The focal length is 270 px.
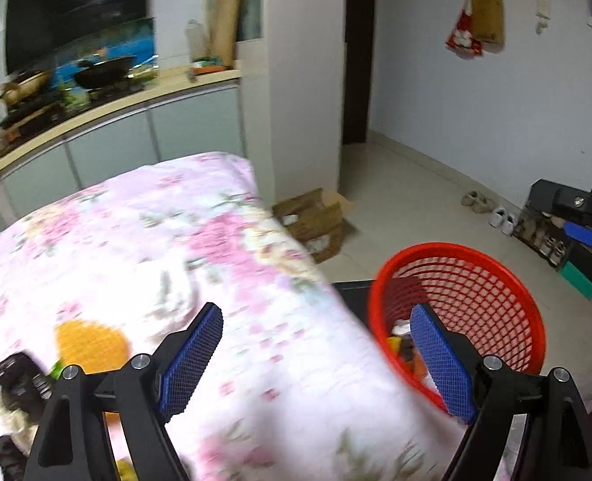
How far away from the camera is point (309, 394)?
0.161 metres

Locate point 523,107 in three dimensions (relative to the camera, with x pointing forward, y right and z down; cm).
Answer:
(105.3, 133.0, -79.0)

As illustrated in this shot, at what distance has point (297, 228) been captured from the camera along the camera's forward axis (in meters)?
1.032

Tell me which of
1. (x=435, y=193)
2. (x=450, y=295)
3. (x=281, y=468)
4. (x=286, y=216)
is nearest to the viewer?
(x=281, y=468)

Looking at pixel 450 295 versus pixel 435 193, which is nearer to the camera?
pixel 450 295

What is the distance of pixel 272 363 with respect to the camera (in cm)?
18.0

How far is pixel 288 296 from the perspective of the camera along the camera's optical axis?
22.4 cm

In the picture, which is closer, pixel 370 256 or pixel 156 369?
pixel 156 369

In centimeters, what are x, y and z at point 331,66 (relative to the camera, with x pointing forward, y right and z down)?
(84.6, 11.9, -63.2)

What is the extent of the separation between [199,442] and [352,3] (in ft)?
7.696

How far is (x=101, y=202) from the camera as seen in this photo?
356 mm

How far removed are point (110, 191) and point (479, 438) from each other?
0.506 meters

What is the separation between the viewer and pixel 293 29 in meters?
0.695

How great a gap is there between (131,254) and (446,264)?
1.221 ft

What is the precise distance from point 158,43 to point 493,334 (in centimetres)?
172.6

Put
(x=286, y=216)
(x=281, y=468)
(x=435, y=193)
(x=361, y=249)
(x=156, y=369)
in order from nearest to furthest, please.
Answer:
(x=156, y=369), (x=281, y=468), (x=286, y=216), (x=361, y=249), (x=435, y=193)

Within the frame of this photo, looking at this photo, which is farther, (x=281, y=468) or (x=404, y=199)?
(x=404, y=199)

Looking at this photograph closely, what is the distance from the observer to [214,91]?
0.935m

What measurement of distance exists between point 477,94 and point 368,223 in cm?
115.5

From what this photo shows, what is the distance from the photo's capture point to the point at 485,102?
126.7 cm

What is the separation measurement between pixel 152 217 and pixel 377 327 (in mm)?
293

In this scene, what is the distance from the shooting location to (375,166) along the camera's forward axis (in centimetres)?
190.3

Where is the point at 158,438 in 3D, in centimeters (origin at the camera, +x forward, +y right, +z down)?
(4.4, -3.2, 4.5)
